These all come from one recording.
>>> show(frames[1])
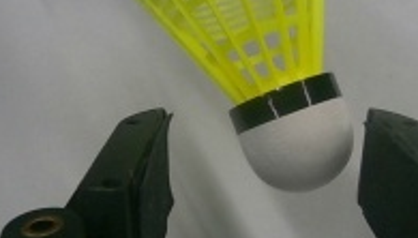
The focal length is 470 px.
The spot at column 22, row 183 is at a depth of 16 cm.
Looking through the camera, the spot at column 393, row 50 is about 19 cm away.
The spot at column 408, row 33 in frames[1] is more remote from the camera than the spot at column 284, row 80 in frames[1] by 11 cm.
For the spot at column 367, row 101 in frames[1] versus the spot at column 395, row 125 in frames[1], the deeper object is the spot at column 367, row 101 in frames[1].
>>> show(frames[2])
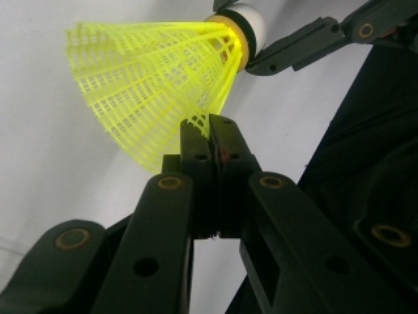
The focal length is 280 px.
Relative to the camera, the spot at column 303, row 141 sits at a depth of 21 cm.
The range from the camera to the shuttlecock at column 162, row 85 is 11 cm.
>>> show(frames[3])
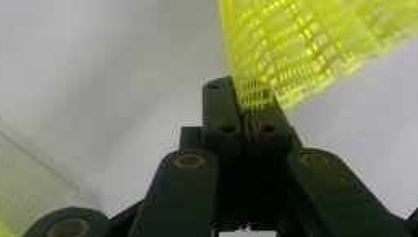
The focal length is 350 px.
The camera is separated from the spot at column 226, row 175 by 9 cm.
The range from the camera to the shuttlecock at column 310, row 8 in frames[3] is 9 cm.
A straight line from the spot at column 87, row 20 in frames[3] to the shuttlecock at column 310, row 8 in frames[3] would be 10 cm long.
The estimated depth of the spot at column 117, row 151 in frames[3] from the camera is 16 cm.
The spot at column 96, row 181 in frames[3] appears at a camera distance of 16 cm.
